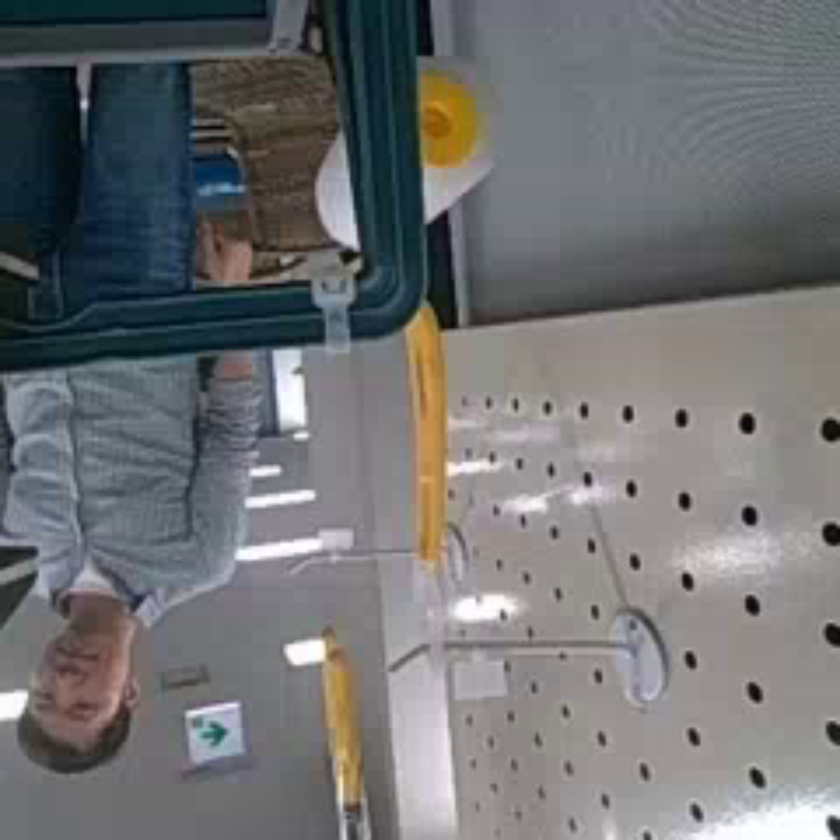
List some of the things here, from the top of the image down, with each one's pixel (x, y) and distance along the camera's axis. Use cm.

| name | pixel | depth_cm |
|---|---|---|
| white and yellow roll | [453, 110] | 21.3 |
| yellow plastic strip | [425, 348] | 25.8 |
| yellow plastic strip | [337, 673] | 42.8 |
| green exit sign | [215, 736] | 312.5 |

